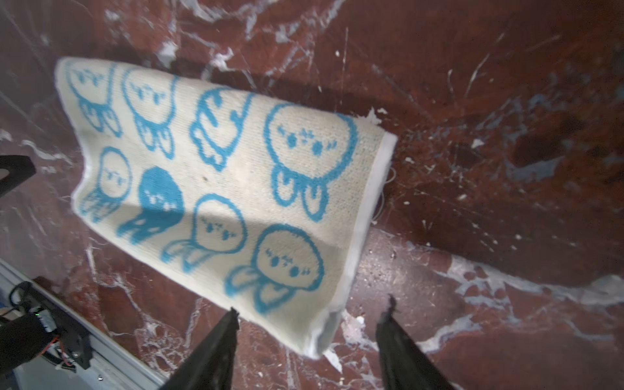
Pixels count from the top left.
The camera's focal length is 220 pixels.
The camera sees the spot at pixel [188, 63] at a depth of 158 mm.
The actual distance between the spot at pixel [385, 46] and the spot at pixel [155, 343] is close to 354 mm.
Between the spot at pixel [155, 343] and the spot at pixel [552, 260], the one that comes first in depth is the spot at pixel [552, 260].
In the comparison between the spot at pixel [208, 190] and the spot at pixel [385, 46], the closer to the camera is the spot at pixel [385, 46].
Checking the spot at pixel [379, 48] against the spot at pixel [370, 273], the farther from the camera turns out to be the spot at pixel [370, 273].
